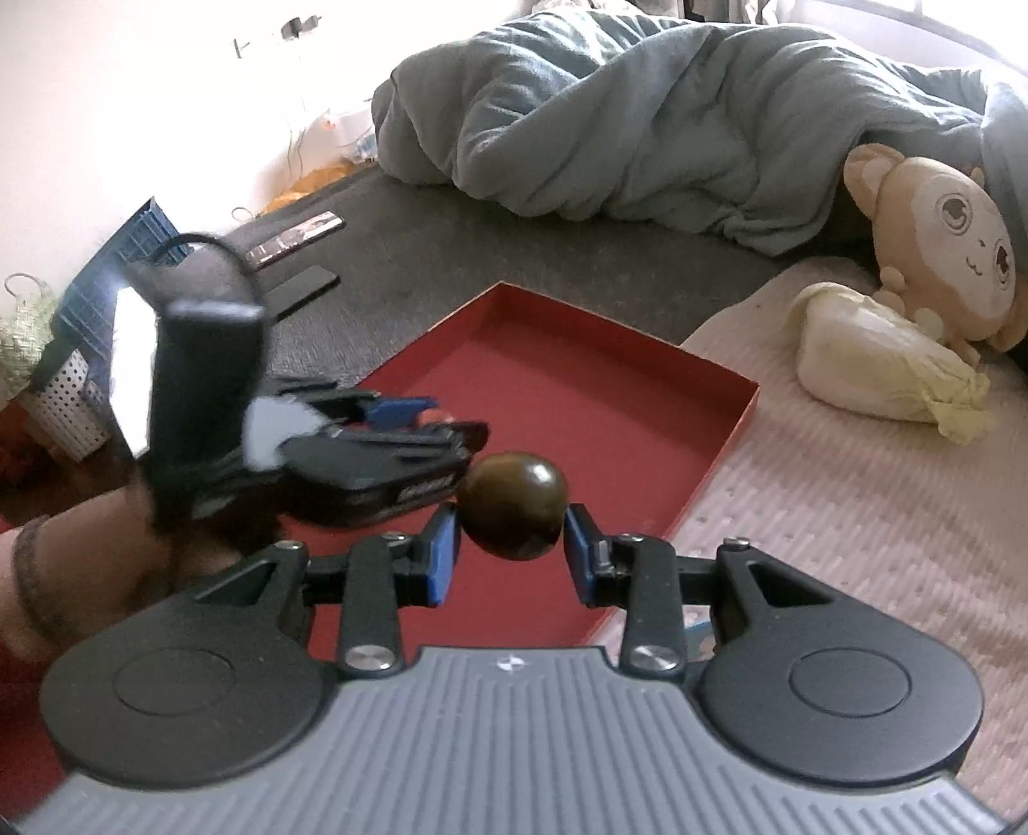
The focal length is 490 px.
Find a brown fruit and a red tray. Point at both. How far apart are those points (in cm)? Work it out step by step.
Brown fruit: pixel (512, 497), depth ≈ 12.8 cm
Red tray: pixel (637, 419), depth ≈ 32.2 cm
Difference across the image ≈ 8.4 cm
Depth difference = 32.2 − 12.8 = 19.4 cm
Straight-line distance = √(difference across the image² + depth difference²) = √(8.4² + 19.4²) = 21.1 cm
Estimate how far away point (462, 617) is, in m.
0.25
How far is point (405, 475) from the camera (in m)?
0.17
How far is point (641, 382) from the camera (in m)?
0.34
